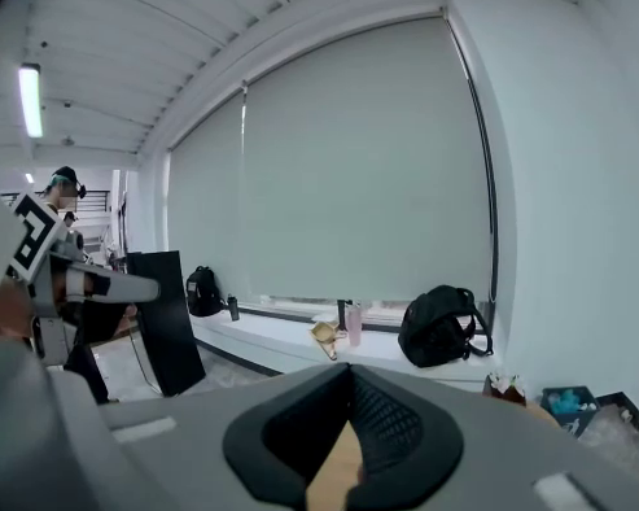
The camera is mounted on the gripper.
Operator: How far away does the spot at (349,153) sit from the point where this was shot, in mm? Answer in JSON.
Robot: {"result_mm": 1108}
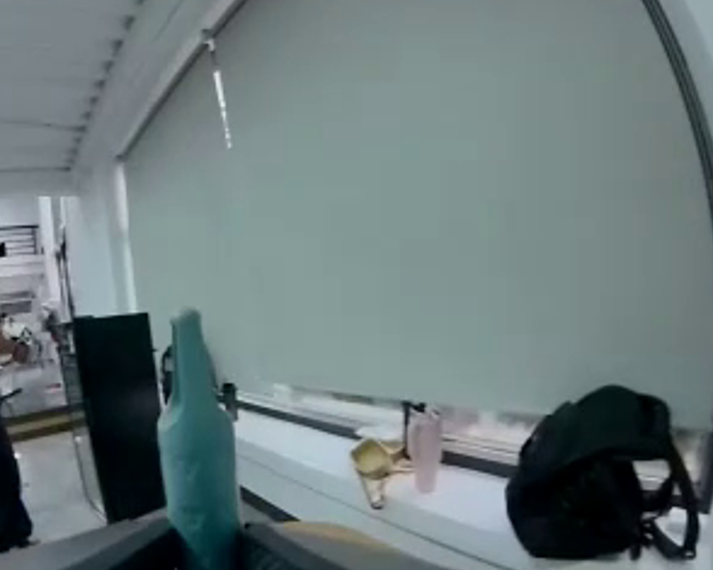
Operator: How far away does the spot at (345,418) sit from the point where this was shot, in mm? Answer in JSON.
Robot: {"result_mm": 1620}
